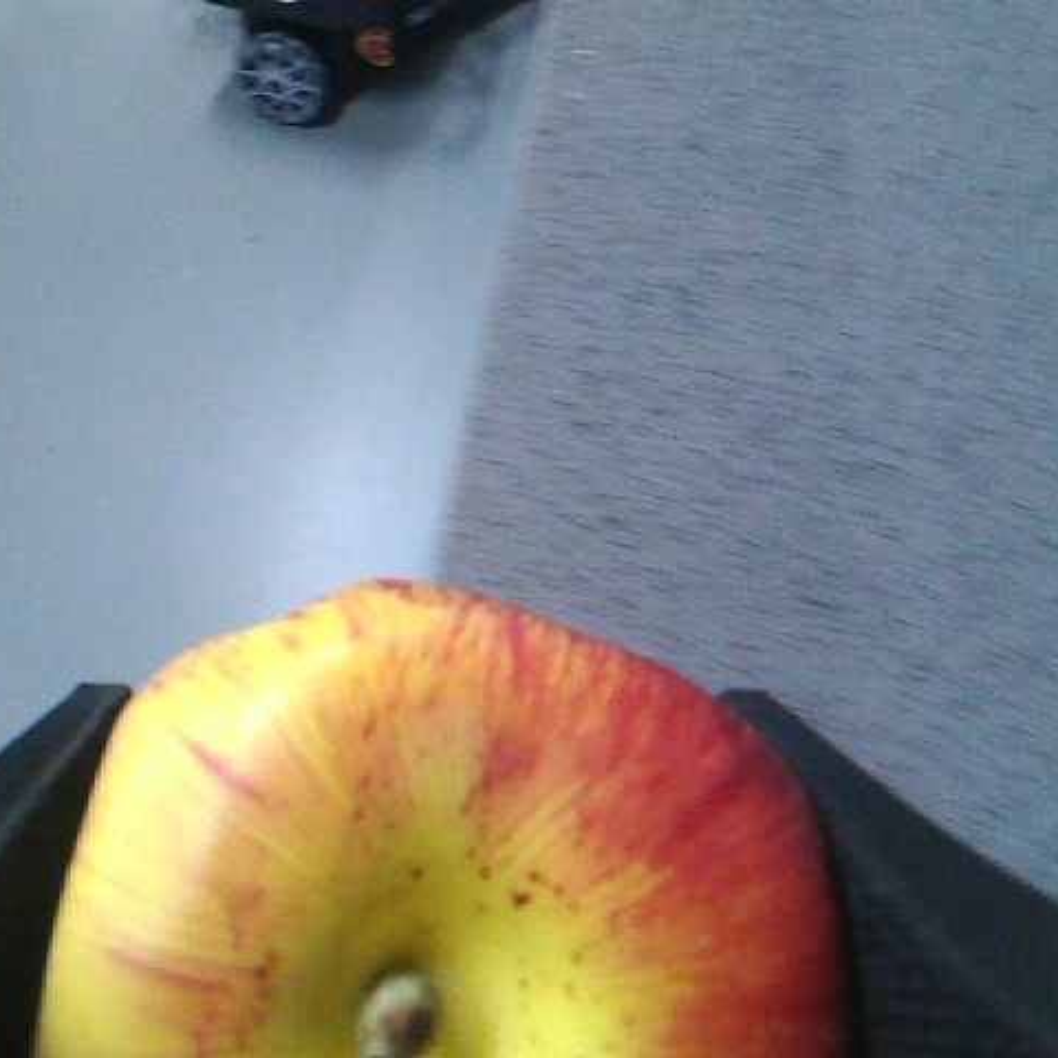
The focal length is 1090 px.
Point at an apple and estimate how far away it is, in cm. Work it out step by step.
Pixel: (444, 858)
Edge pixels: (84, 819), (814, 819)
Size in the image = 814 − 84 = 730 px
Actual size ≈ 6.1 cm
Depth = focal length × actual size ÷ size in the image = 1090 × 6.1 ÷ 730 = 9.1 cm
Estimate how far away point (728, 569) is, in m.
0.371
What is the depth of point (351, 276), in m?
1.620
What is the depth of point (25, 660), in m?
1.289
